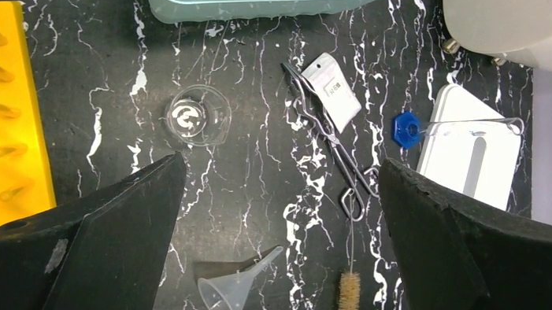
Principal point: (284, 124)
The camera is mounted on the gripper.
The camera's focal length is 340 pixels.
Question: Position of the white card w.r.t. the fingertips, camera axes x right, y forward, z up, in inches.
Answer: (2.1, 11.5, 3.3)

